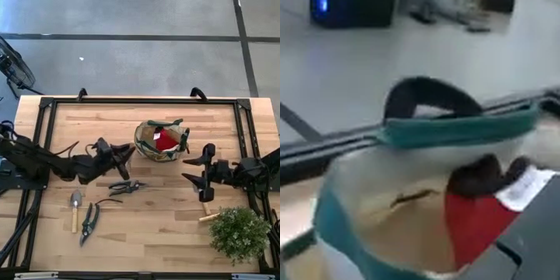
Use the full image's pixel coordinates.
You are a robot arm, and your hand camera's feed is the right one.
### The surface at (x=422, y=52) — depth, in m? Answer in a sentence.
The depth of the surface at (x=422, y=52) is 3.364 metres.

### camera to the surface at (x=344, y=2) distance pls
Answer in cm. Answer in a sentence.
The distance from the camera to the surface at (x=344, y=2) is 340.3 centimetres.

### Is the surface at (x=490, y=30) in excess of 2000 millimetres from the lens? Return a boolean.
True

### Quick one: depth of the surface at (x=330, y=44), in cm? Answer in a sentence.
From where the picture was taken, the surface at (x=330, y=44) is about 321.3 centimetres away.

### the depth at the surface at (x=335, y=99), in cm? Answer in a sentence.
Measured from the camera, the surface at (x=335, y=99) is 262.6 centimetres away.

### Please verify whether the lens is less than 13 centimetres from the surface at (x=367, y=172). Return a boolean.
False

